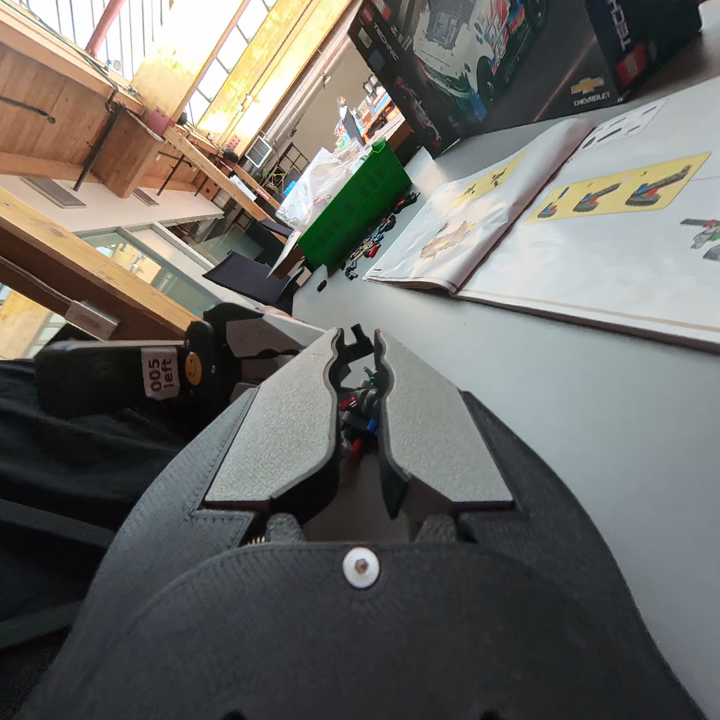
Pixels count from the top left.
Prompt: Work out which of the green bin at (350, 218) and the part-built assembly at (362, 405) is closer to the camera.
Response: The part-built assembly is in front.

Prompt: Camera distance of point (159, 617)?
Response: Around 2 inches.

Prompt: More than 70 inches between the camera and point (180, 43)?
Response: yes

Prompt: what depth is point (200, 458) at
Response: Close to 3 inches.

Prompt: How far is the green bin at (350, 218) to the part-built assembly at (362, 405)?
Response: Close to 22 inches.

Prompt: whats closer to the camera point (656, 533) or point (177, 377)
Response: Point (656, 533) is nearer the lens.

Prompt: Give me the direct distance from point (200, 458) to point (177, 377).
Response: About 8 inches apart.

